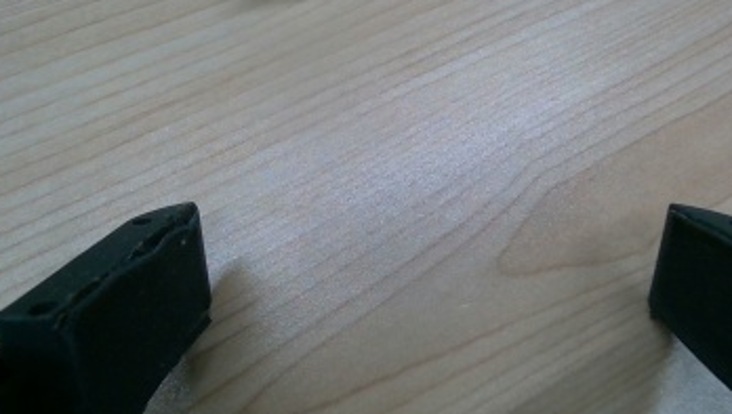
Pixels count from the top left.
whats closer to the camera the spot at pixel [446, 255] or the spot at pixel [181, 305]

The spot at pixel [181, 305].

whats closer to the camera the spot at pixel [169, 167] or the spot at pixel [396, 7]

The spot at pixel [169, 167].

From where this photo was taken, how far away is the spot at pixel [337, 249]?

4.1 inches.

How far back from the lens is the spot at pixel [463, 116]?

4.6 inches.

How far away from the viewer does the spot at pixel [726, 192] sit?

4.1 inches.

